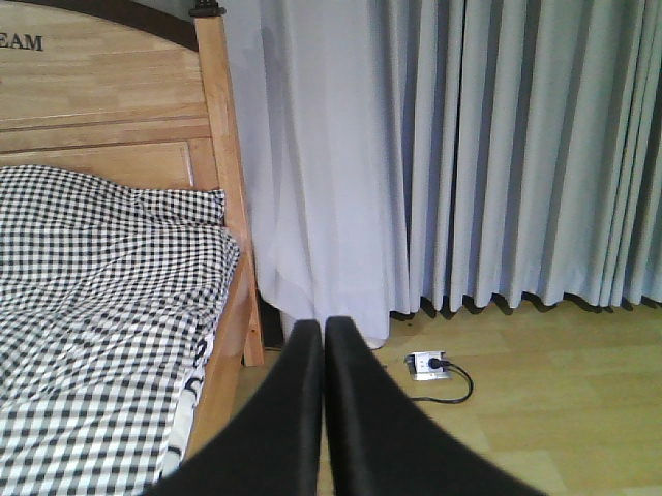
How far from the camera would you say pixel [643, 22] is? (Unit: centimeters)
Depth: 143.2 centimeters.
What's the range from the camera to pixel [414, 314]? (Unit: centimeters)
It's roughly 180.4 centimeters from the lens.
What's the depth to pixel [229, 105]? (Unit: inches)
Maybe 51.1 inches.
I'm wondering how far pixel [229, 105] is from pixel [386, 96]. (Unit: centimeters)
It's about 46.5 centimeters.
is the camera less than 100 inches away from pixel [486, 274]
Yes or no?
yes
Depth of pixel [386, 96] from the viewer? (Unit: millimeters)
Looks like 1484 millimeters.
